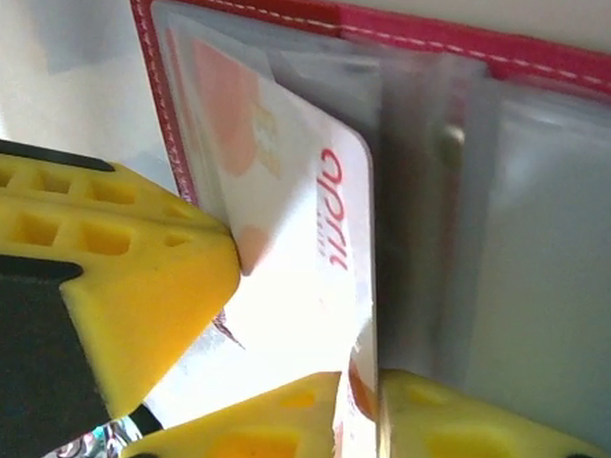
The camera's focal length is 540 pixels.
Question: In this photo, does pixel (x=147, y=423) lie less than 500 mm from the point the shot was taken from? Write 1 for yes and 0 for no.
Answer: 1

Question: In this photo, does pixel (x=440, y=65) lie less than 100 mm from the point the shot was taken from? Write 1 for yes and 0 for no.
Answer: 1

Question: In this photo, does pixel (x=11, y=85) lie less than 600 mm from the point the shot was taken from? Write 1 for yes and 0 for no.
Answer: 1

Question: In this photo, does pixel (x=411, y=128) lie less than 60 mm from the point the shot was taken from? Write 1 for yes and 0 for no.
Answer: 0

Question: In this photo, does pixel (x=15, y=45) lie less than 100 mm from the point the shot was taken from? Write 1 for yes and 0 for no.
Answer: 0

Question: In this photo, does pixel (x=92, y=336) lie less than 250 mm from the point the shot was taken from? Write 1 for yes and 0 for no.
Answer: 1

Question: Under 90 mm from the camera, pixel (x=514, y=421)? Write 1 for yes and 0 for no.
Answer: 1

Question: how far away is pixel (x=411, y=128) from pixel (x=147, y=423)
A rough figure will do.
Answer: 287 mm

